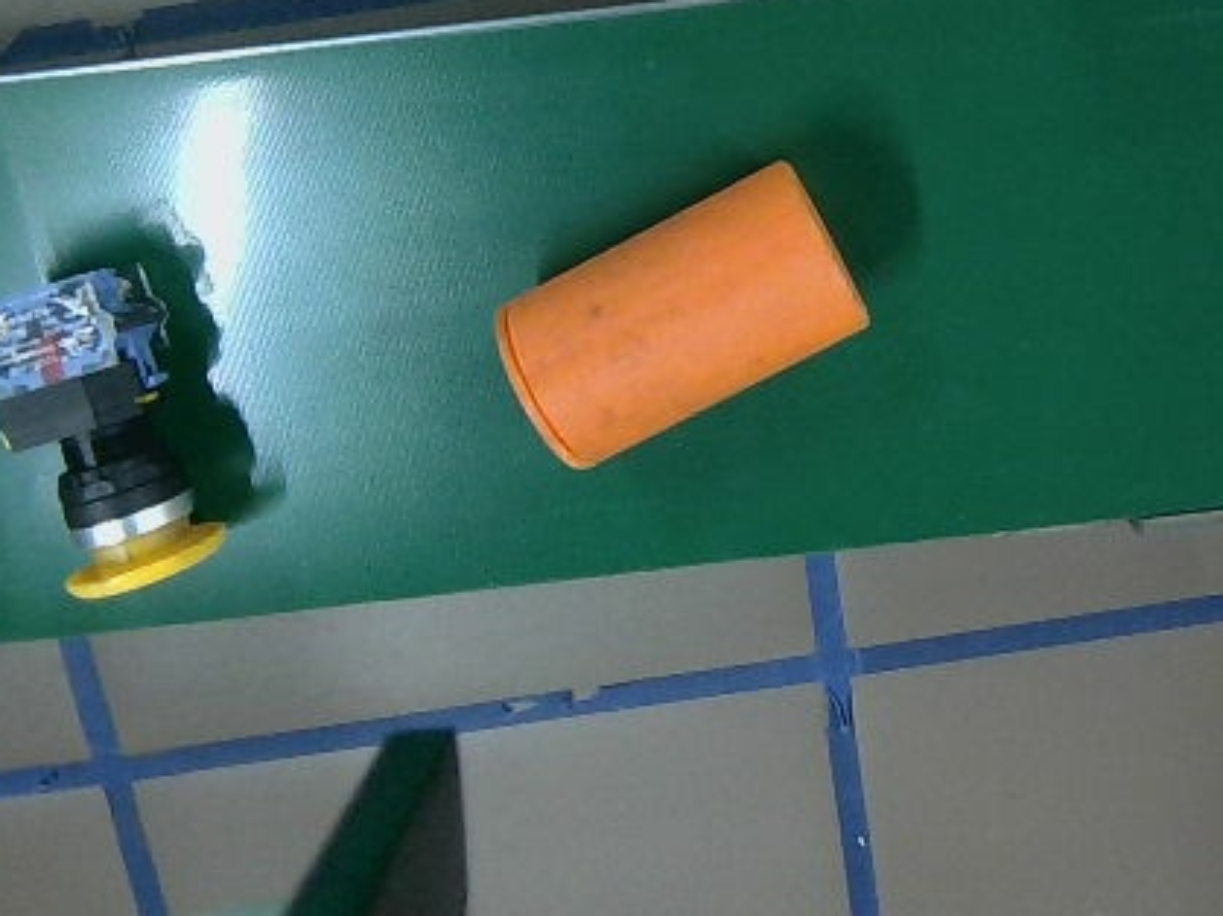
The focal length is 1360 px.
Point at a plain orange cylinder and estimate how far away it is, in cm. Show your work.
Pixel: (737, 290)
Endpoints: (520, 400), (831, 239)
Size in pixels = sqrt((831 - 520)^2 + (400 - 239)^2) = 350 px
True size: about 8.5 cm
Distance = focal length * true size / size in pixels = 1360 * 8.5 / 350 = 33.0 cm
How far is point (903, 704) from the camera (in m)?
0.46
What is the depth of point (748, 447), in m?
0.36
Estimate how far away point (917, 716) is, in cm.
46.0
